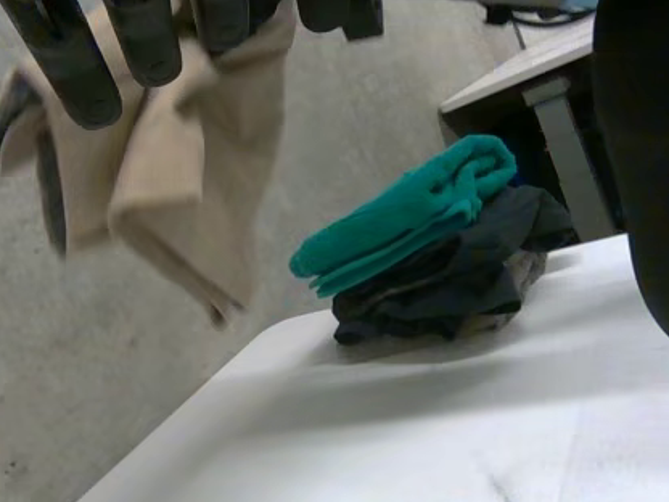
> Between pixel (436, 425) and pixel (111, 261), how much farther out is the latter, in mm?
305 mm.
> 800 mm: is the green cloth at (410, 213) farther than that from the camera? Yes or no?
No.
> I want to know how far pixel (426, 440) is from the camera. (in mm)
490 mm.
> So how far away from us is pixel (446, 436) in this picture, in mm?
483 mm.
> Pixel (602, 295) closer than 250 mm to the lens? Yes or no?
No.
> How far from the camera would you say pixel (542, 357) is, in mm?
530 mm.
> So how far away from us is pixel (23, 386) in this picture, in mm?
681 mm.
